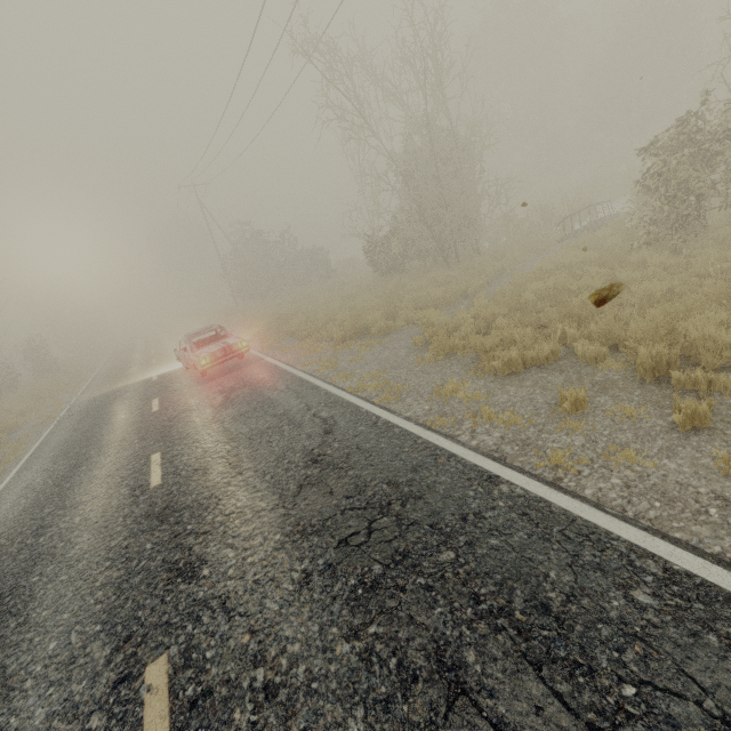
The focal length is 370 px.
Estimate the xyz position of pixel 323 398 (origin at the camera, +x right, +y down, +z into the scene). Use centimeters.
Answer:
(-87, 68, 762)

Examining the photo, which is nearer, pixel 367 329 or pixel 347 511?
pixel 347 511

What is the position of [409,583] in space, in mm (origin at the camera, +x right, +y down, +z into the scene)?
(370, 1830, 3074)

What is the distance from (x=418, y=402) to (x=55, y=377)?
3157 cm

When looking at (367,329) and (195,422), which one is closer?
(195,422)

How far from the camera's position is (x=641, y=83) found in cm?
2667

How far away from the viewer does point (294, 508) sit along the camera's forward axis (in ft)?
14.5

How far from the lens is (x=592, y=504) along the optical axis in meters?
3.37

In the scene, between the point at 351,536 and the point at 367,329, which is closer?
the point at 351,536

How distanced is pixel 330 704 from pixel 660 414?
4.55 m

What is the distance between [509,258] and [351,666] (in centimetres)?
1671

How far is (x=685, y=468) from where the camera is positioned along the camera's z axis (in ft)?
11.7

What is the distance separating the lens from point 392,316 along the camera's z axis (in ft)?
42.3

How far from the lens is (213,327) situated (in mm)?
12828

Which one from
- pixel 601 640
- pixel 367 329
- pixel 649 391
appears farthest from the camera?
pixel 367 329

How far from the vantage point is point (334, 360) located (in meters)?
10.5

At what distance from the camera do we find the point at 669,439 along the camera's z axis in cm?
397

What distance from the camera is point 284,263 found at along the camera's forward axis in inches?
1324

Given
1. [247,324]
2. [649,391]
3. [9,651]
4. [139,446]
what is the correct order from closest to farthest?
1. [9,651]
2. [649,391]
3. [139,446]
4. [247,324]
